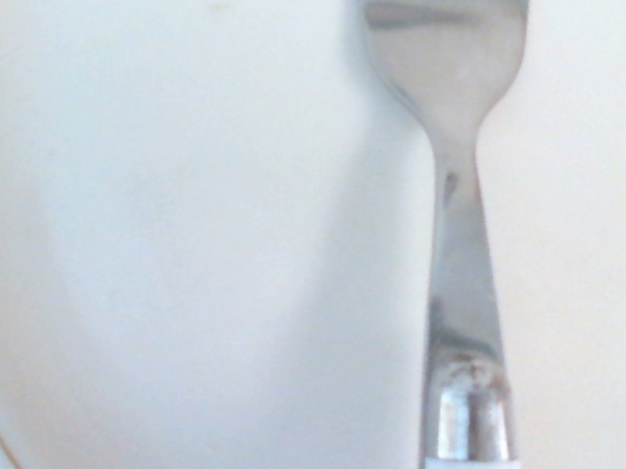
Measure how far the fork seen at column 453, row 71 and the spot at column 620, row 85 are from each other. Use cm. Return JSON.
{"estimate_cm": 2.9}
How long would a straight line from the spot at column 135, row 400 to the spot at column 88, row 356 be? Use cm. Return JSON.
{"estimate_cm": 1.0}
